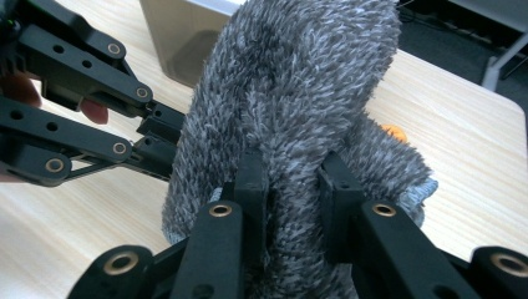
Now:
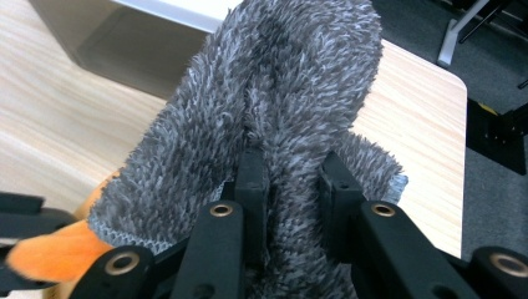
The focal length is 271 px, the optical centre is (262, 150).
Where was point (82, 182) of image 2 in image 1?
hidden
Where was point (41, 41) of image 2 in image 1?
[139, 57]
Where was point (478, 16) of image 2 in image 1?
[520, 54]
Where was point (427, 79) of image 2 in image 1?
[481, 102]
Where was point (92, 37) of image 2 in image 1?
[191, 50]
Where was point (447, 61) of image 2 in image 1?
hidden
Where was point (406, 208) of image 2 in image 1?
[470, 221]
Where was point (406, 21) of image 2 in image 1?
[443, 58]
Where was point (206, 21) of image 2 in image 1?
hidden
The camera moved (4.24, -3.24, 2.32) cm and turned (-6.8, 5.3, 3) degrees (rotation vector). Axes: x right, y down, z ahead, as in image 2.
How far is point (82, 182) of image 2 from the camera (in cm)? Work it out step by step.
In image 1: hidden, so can't triangulate
Estimated depth ≈ 22.9 cm
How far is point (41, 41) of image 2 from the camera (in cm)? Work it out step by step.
In image 1: (139, 57)
Lens distortion: small
With the camera's turn undone = (139, 57) rotated by (6.8, -5.3, -3) degrees = (94, 22)
Disparity in x = 94 - 41 = 53 px
Pixels from centre = 94 - 262 = -168 px
Depth = (focal length · move right - pixels from centre · move ahead) / disparity = (271 · 4.24 - (-168) · 2.32) / 53 = (1149.04 - (-389.76)) / 53 = 1538.8 / 53 = 29.0 cm
